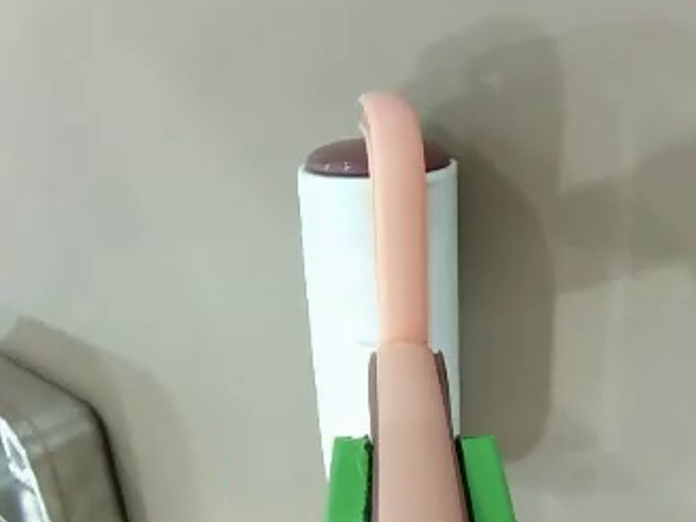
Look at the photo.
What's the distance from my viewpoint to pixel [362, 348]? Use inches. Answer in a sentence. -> The camera is 7.9in from pixel [362, 348].
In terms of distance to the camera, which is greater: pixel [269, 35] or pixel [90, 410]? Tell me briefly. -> Pixel [90, 410], I'd say.
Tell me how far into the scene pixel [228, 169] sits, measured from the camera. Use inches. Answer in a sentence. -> Its depth is about 11.6in.
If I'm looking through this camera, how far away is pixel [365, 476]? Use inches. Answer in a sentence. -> Its depth is about 5.3in.
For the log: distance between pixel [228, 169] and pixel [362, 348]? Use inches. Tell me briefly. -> Approximately 4.7in.
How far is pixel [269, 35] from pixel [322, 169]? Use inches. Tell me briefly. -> ~3.4in
